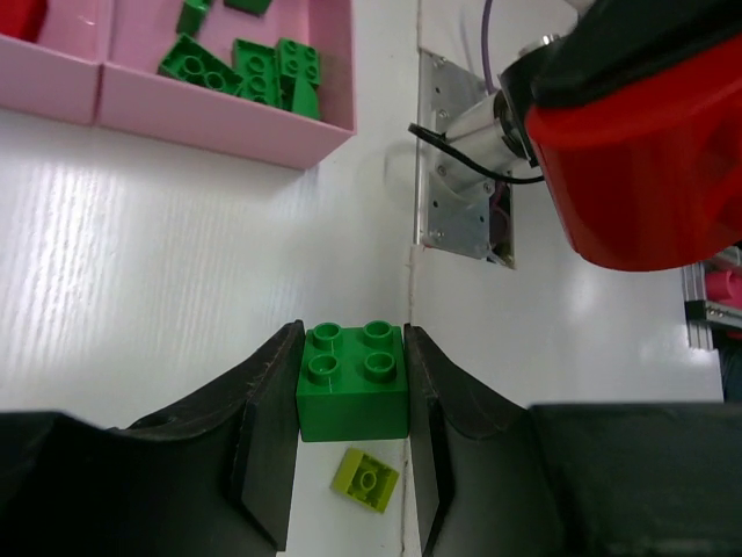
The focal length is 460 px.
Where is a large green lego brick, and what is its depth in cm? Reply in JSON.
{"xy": [351, 388], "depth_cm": 12.2}
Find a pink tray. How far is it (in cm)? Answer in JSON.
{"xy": [145, 103], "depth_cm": 25.9}
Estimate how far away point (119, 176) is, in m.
0.29
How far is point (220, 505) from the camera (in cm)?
6.5
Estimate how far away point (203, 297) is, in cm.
30.3
